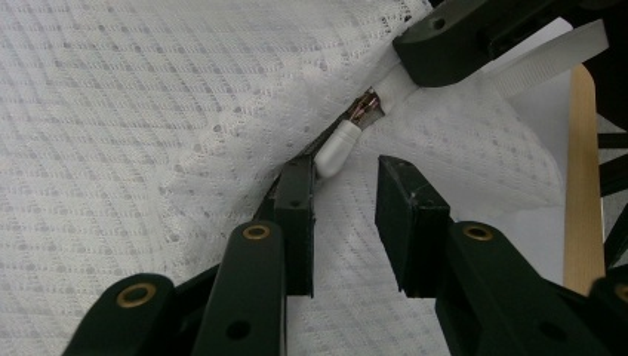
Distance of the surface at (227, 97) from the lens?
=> approx. 5.2 inches
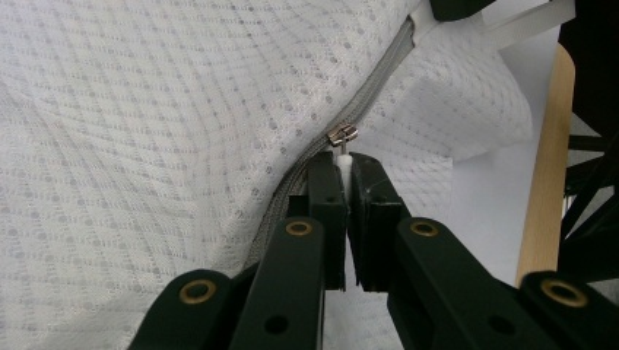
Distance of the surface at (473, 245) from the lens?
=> approx. 6.2 inches
